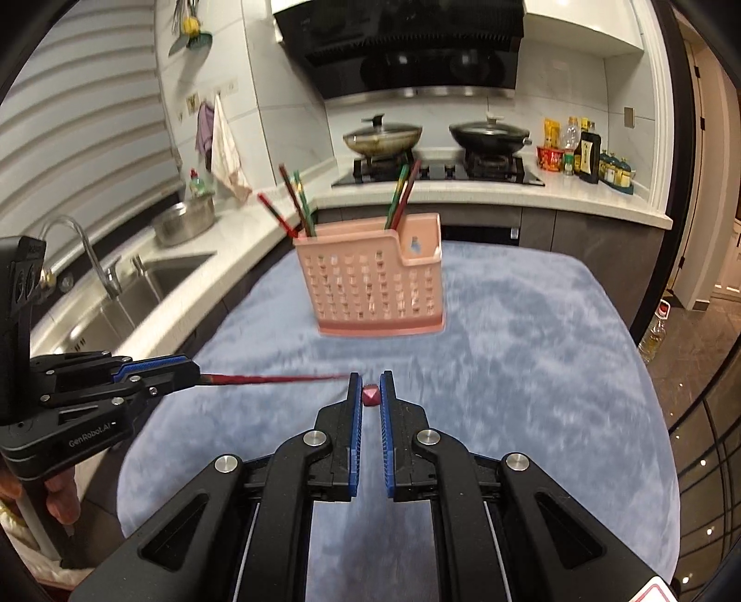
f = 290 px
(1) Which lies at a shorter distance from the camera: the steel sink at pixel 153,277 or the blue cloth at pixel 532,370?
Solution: blue cloth
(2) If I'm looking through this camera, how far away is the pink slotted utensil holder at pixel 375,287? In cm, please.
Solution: 36.5
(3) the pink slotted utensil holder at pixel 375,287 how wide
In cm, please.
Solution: 18.0
